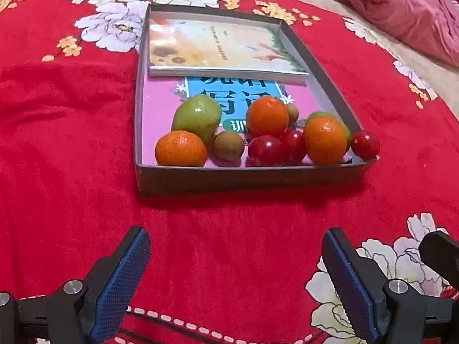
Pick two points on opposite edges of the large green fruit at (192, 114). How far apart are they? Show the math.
Physical span ≈ 3.6 cm
Endpoints: (178, 108), (218, 125)
Span in the image = √((218 - 178)² + (125 - 108)²) = 43 px
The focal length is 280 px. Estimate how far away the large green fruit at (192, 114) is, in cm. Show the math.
Depth = focal length × physical span / span in the image = 280 × 3.6 / 43 = 23.4 cm
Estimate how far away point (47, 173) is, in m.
0.19
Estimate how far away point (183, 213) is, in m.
0.20
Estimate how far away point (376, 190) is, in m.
0.27
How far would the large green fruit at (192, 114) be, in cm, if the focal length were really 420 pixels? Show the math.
Depth = focal length × physical span / span in the image = 420 × 3.6 / 43 = 35.2 cm
